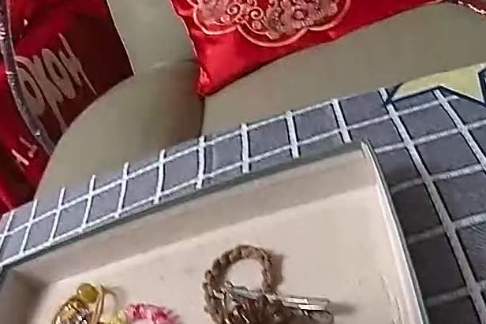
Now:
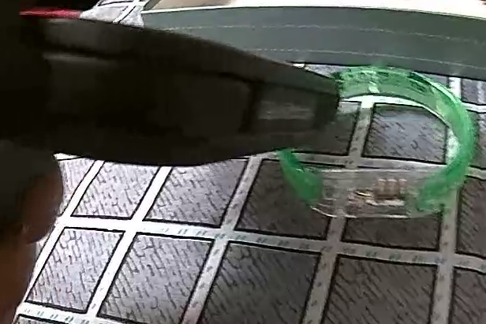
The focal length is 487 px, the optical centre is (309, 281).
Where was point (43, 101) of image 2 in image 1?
moved
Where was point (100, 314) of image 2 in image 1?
out of view
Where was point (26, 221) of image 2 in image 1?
moved
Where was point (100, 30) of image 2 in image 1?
moved
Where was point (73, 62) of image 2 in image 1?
moved
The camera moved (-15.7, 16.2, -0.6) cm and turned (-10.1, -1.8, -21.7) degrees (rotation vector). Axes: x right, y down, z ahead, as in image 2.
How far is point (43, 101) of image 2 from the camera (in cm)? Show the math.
Same point in image 1: it moved, so can't triangulate
Depth by eye ~ 5.8 cm
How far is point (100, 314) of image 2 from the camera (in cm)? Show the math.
Same point in image 1: out of view, so can't triangulate
Depth by eye ~ 16.1 cm
